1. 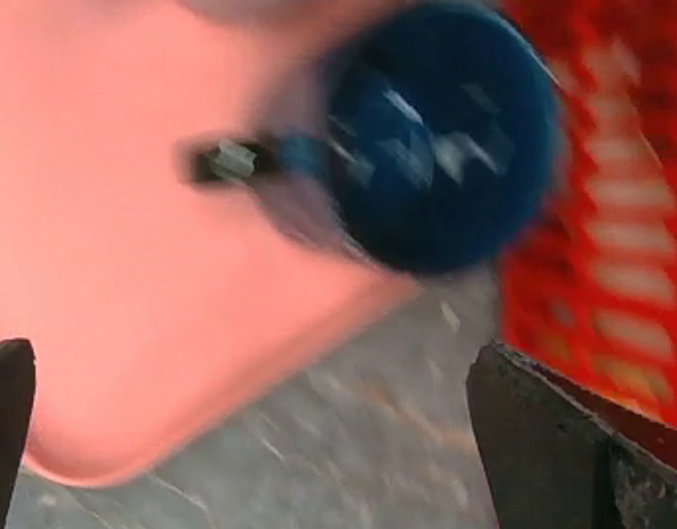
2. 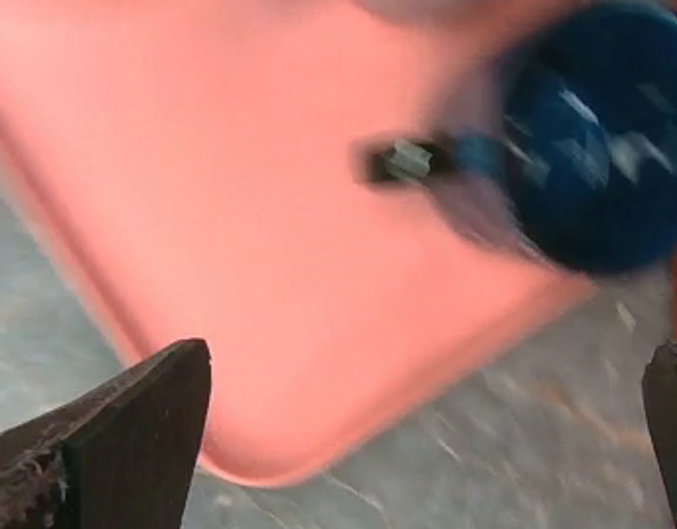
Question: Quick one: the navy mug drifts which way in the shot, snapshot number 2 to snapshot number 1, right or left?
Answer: left

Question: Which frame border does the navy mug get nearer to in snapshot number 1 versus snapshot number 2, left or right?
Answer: left

